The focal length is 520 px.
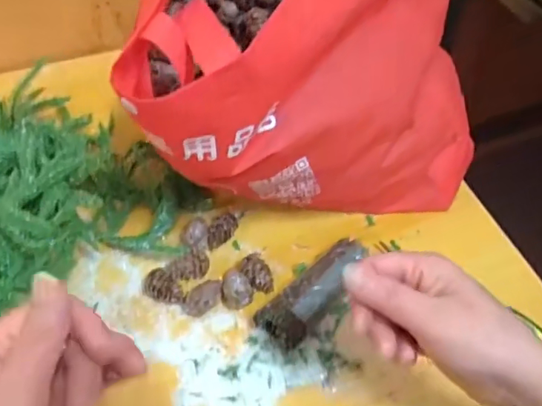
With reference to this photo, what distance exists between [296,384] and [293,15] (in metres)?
0.258

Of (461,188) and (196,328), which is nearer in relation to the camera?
(196,328)

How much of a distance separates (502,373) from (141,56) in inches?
10.34

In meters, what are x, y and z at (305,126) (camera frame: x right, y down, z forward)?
(0.026, -0.058, 0.391)

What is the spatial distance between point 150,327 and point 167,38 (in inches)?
8.90

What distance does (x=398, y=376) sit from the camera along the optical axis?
38.8cm

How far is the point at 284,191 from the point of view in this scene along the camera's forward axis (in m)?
0.429

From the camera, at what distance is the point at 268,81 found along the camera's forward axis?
337mm

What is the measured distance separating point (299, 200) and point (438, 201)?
14.2cm

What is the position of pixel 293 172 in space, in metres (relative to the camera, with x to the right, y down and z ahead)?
(0.018, -0.024, 0.404)

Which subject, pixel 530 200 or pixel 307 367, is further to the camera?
pixel 530 200

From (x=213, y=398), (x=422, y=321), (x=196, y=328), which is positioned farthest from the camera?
(x=196, y=328)

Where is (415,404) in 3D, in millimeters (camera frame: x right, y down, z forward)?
(107, 148, 375)

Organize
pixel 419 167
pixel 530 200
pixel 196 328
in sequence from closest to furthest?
pixel 196 328, pixel 419 167, pixel 530 200

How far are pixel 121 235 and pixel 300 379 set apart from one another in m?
0.210

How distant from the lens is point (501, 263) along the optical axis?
17.86 inches

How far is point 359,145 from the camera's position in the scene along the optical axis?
0.427m

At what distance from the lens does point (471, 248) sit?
1.528 feet

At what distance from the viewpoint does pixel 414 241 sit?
472mm

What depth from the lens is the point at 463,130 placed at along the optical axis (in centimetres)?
48.6

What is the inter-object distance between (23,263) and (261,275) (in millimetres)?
185

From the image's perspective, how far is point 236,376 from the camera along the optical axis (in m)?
0.384
